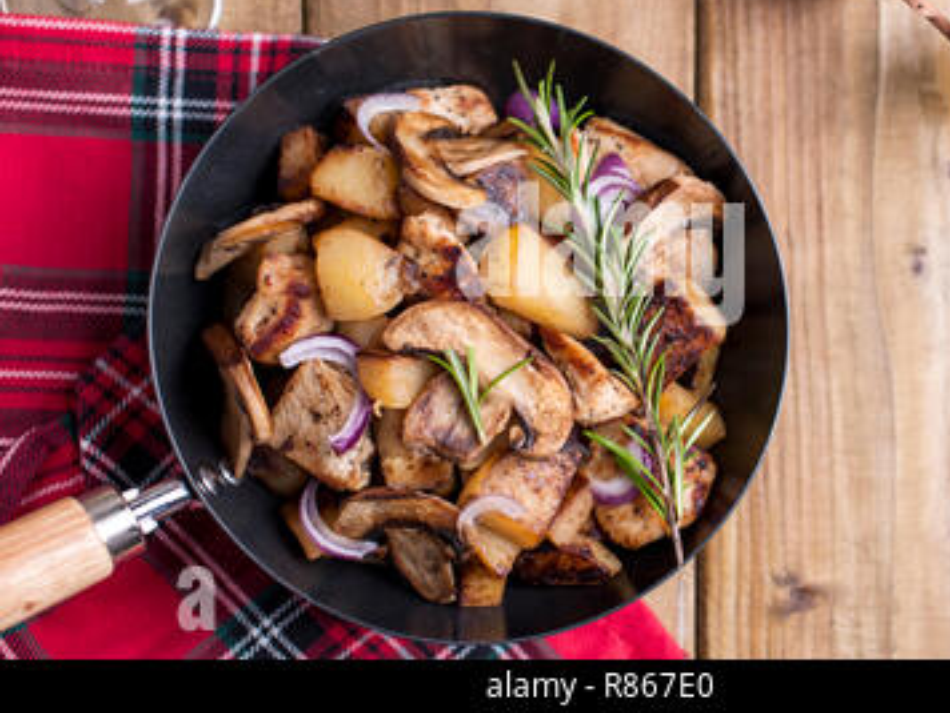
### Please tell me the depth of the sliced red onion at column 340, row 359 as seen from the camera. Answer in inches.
About 25.5 inches.

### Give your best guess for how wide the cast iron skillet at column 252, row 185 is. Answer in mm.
About 245 millimeters.

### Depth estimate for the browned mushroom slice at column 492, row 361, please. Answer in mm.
About 634 millimeters.

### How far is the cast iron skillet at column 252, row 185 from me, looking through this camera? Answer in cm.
About 66.9 centimeters.

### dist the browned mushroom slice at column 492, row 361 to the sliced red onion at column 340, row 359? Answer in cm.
About 6.0 centimeters.

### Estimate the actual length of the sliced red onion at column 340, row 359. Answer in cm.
About 4.2 centimeters.

